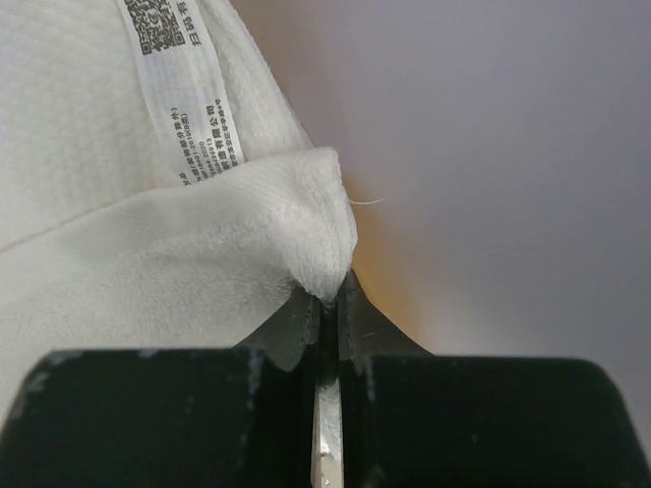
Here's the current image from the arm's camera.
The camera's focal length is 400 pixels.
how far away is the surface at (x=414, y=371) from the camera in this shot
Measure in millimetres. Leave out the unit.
31

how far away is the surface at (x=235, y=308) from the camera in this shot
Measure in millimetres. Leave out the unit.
169

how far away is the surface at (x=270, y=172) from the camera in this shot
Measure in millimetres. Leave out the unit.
149

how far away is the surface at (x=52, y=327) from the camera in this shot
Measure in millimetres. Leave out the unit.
183

